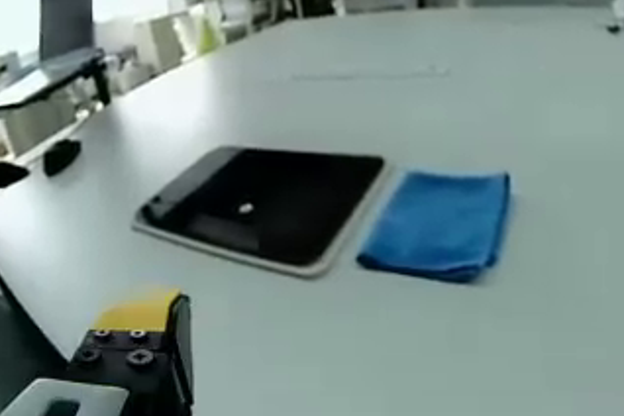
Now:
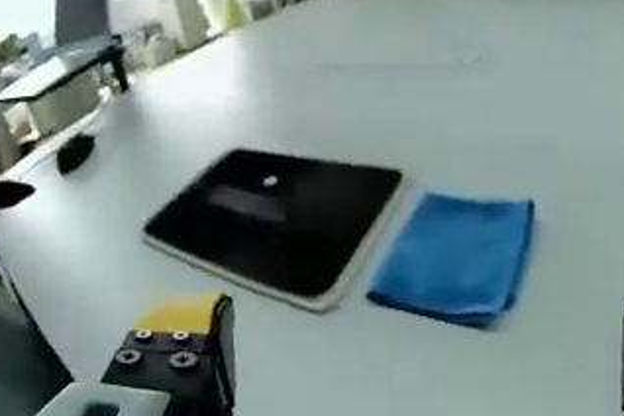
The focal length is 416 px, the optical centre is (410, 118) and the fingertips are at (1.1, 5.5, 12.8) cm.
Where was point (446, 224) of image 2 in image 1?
[428, 197]
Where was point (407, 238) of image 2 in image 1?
[392, 210]
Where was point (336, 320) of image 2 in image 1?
[326, 284]
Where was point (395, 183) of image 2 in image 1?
[378, 168]
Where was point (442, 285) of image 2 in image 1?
[427, 248]
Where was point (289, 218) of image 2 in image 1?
[277, 201]
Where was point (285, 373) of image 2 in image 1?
[278, 334]
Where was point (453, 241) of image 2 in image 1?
[435, 211]
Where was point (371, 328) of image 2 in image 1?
[360, 289]
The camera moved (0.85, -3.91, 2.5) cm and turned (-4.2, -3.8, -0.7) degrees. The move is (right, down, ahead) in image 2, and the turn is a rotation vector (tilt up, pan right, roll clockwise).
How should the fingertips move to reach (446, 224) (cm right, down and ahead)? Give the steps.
Match in image 1: (428, 197)
Lens distortion: small
Corrected for the turn = (428, 197) rotated by (4.2, 3.8, 0.7) degrees = (455, 166)
Shift in y = 166 - 224 = -58 px
Pixels from centre = 166 - 118 = 48 px
Depth = (focal length × move down - pixels from centre × move ahead) / shift = (416 × (-3.91) - 48 × 2.5) / (-58) = (-1626.56 - 120) / (-58) = -1746.56 / (-58) = 30.1 cm
Right of the camera ≈ 2.7 cm
Down from the camera ≈ 7.9 cm
From the fingertips = (right, down, depth) - fingertips = (2.7, 7.9, 30.1) - (1.1, 5.5, 12.8) = (1.6, 2.4, 17.3) cm
Would closing now pinch that exact spot? no
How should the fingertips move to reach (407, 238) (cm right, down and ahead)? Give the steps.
Match in image 1: (392, 210)
Lens distortion: small
Corrected for the turn = (392, 210) rotated by (4.2, 3.8, 0.7) degrees = (419, 178)
Shift in y = 178 - 238 = -60 px
Pixels from centre = 178 - 118 = 60 px
Depth = (focal length × move down - pixels from centre × move ahead) / shift = (416 × (-3.91) - 60 × 2.5) / (-60) = (-1626.56 - 150) / (-60) = -1776.56 / (-60) = 29.6 cm
Right of the camera ≈ -0.2 cm
Down from the camera ≈ 8.8 cm
From the fingertips = (right, down, depth) - fingertips = (-0.2, 8.8, 29.6) - (1.1, 5.5, 12.8) = (-1.3, 3.3, 16.8) cm
Would closing now pinch that exact spot? no
